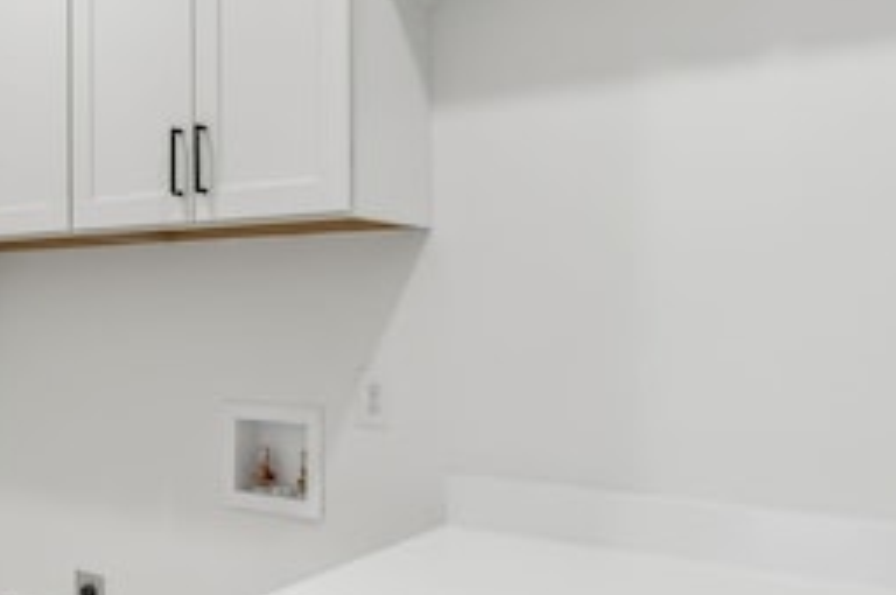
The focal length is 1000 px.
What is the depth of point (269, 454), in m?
2.195
